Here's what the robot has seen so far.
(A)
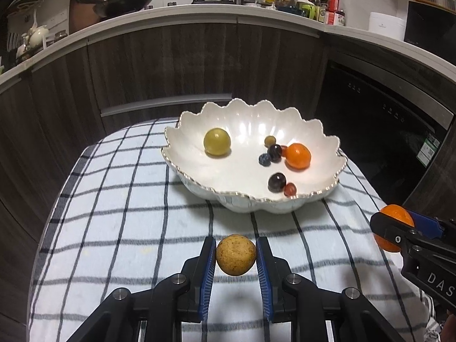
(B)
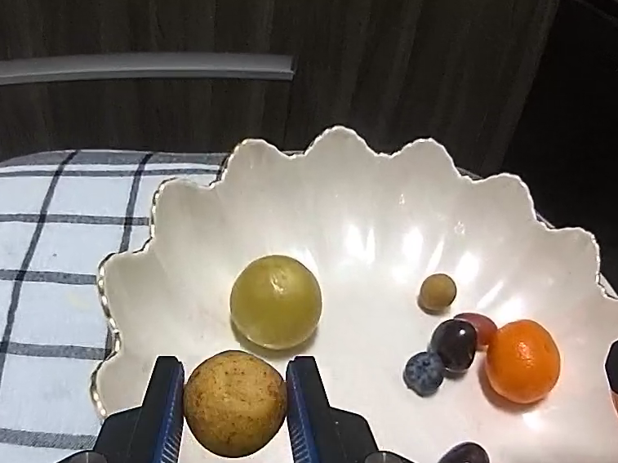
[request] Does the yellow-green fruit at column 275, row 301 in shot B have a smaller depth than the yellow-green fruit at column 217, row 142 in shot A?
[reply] yes
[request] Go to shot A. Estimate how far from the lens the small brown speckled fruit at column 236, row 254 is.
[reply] 107 mm
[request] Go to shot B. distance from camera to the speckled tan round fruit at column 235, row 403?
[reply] 106 mm
